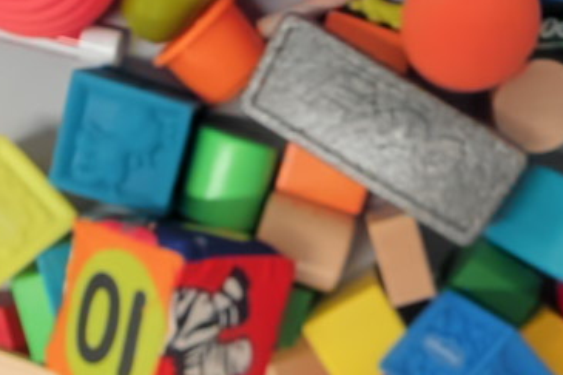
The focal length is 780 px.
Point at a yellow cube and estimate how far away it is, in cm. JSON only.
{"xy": [352, 332], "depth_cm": 39.4}
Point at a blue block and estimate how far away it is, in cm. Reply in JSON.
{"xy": [472, 372], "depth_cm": 35.0}
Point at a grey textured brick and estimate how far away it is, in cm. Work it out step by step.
Pixel: (383, 127)
Endpoints: (262, 57), (501, 204)
Apparent size = √((501 - 262)² + (204 - 57)²) = 281 px
True size ≈ 12.7 cm
Depth = focal length × true size / apparent size = 780 × 12.7 / 281 = 35.3 cm
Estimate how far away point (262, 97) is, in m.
0.360
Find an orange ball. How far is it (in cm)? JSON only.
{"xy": [471, 20], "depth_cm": 32.7}
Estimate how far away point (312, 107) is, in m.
0.357
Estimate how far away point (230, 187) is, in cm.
37.9
